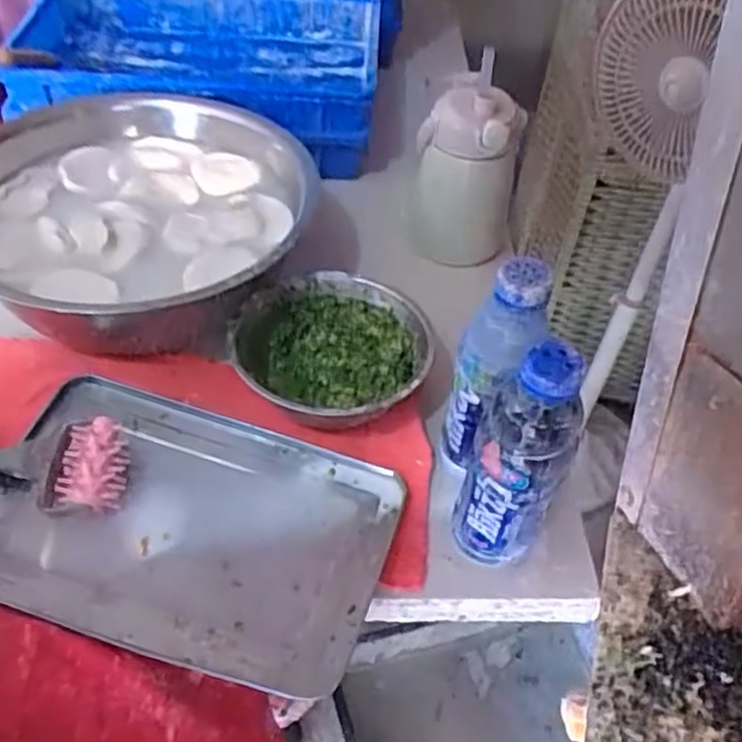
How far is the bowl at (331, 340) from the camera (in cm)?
71.4
